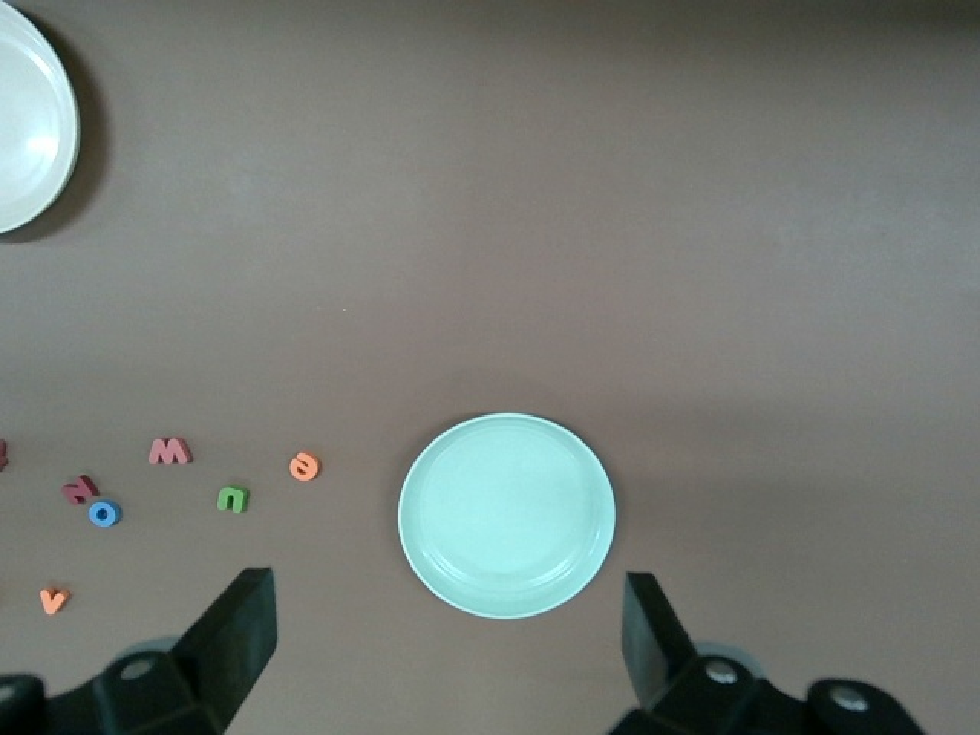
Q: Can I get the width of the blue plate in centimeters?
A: 20
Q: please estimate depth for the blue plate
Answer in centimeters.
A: 56
